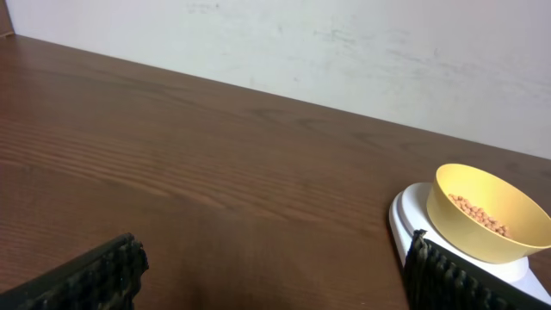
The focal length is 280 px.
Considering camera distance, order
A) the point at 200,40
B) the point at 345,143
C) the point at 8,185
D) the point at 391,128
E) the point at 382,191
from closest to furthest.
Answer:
the point at 8,185 < the point at 382,191 < the point at 345,143 < the point at 200,40 < the point at 391,128

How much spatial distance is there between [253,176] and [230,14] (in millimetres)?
337

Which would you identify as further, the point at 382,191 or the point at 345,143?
the point at 345,143

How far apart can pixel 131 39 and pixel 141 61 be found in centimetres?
4.6

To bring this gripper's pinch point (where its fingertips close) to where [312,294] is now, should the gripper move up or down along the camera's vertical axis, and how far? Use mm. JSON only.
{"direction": "down", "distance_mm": 93}

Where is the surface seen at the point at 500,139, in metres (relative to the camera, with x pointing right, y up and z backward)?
(0.509, 0.037, -0.633)

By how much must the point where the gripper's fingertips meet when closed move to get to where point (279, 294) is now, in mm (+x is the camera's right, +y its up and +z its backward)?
(2, -89, -150)

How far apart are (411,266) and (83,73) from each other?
0.593 metres

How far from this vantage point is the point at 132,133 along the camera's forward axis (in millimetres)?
388

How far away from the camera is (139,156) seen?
1.153 ft

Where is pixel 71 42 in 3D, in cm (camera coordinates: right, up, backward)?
(-42.9, 23.3, -57.3)

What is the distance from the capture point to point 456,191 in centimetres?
34.2

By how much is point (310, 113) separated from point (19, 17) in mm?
613

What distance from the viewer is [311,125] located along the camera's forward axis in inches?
20.65

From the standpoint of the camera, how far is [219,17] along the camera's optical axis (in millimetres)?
529

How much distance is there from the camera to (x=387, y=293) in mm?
270

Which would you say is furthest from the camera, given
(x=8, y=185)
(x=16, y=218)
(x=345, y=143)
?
(x=345, y=143)

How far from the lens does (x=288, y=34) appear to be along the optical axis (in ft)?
1.766

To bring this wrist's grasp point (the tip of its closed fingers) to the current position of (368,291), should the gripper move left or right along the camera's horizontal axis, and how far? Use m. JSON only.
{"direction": "right", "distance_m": 0.088}

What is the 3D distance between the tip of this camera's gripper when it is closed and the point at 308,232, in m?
0.226

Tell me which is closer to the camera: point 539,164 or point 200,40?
point 200,40

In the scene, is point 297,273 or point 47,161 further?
point 47,161

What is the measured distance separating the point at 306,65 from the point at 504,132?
18.69 inches

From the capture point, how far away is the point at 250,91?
591 mm

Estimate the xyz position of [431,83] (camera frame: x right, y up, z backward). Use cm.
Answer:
(31.7, 14.7, -57.3)

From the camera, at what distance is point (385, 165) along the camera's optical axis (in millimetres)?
466

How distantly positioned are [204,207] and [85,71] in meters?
0.399
